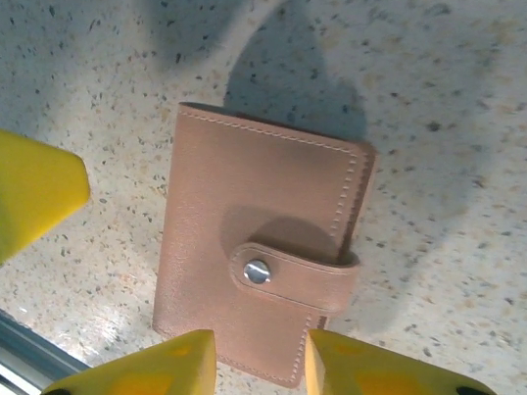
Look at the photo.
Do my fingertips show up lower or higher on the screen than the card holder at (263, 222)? In the image, the fingertips appear lower than the card holder at (263, 222).
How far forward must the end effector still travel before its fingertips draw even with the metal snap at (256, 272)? It's 48mm.
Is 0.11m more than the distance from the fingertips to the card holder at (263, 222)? yes
